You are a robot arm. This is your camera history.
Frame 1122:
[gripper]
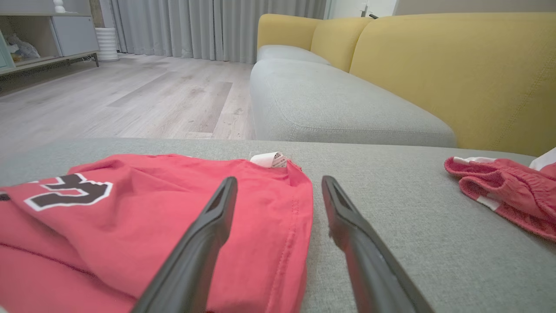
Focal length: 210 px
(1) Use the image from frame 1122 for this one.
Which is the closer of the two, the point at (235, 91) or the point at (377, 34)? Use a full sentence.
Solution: Comparing the point at (235, 91) with the point at (377, 34), the nearer to the camera is the point at (377, 34).
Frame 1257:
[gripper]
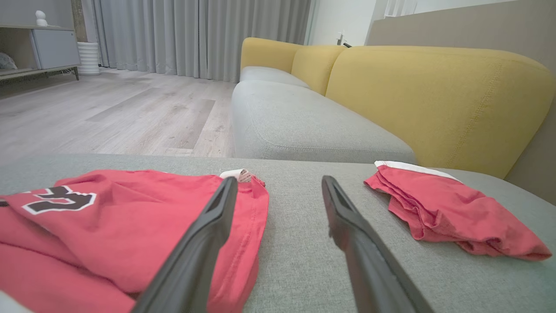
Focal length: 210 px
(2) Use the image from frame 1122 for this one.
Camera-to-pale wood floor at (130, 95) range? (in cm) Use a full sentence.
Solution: In camera coordinates, the pale wood floor at (130, 95) has a depth of 151.0cm.
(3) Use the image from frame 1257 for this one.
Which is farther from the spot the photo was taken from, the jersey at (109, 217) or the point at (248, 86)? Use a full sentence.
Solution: Depth comparison of the jersey at (109, 217) and the point at (248, 86): the farther is the point at (248, 86).
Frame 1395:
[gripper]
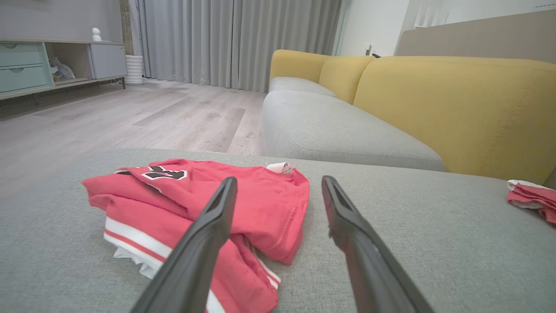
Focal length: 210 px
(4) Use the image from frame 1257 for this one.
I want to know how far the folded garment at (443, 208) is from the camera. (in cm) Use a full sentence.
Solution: The folded garment at (443, 208) appears at a camera distance of 24.8cm.
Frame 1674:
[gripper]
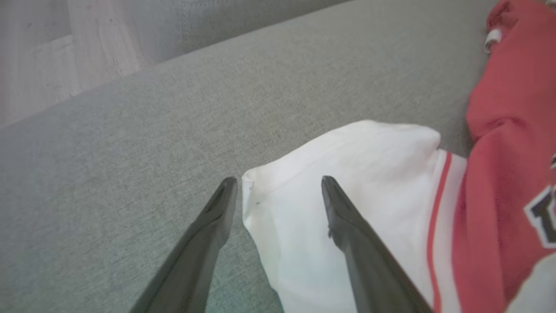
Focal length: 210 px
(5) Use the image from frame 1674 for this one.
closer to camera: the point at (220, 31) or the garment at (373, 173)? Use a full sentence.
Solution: The nearer to the camera, of the point at (220, 31) and the garment at (373, 173), is the garment at (373, 173).
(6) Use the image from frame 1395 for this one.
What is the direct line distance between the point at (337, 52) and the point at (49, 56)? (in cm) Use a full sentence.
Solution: The distance separating the point at (337, 52) and the point at (49, 56) is roughly 325.6cm.
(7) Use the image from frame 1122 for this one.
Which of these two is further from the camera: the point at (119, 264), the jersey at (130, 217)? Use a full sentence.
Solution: When the point at (119, 264) and the jersey at (130, 217) are compared by camera distance, the farther is the jersey at (130, 217).
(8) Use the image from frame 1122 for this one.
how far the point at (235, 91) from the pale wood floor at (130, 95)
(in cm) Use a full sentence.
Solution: A straight line from the point at (235, 91) to the pale wood floor at (130, 95) would be 79.9cm long.
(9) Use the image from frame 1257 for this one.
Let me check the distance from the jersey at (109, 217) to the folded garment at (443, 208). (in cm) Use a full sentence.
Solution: A string stretched from the jersey at (109, 217) to the folded garment at (443, 208) would measure 34.1cm.
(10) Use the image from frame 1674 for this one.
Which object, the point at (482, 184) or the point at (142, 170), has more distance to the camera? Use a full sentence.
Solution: Looking at the point at (482, 184) and the point at (142, 170), the one further back is the point at (142, 170).
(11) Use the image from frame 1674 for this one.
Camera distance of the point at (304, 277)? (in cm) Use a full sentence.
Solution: The point at (304, 277) appears at a camera distance of 10.5cm.
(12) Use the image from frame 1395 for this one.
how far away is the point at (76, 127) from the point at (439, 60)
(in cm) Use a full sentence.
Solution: Measured in 3D, the distance from the point at (439, 60) to the point at (76, 127) is 205.2cm.
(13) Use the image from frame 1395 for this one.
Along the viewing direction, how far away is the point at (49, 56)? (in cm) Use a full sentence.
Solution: The camera is separated from the point at (49, 56) by 174.7cm.
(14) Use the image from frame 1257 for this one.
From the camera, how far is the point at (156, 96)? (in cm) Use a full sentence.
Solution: In camera coordinates, the point at (156, 96) has a depth of 199.1cm.
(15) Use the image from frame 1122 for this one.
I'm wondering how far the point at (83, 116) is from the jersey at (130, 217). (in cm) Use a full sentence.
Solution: Taking depth into account, the jersey at (130, 217) and the point at (83, 116) are 147.6cm apart.
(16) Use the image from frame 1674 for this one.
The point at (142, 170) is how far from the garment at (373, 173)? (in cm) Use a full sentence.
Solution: The actual distance between the garment at (373, 173) and the point at (142, 170) is close to 14.9cm.
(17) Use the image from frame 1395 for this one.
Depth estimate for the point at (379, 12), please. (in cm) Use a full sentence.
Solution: Judging by eye, the point at (379, 12) is 193.0cm from the camera.
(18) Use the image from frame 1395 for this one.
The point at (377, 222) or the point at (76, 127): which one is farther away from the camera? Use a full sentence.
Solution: Of the point at (377, 222) and the point at (76, 127), the one with the larger depth is the point at (76, 127).
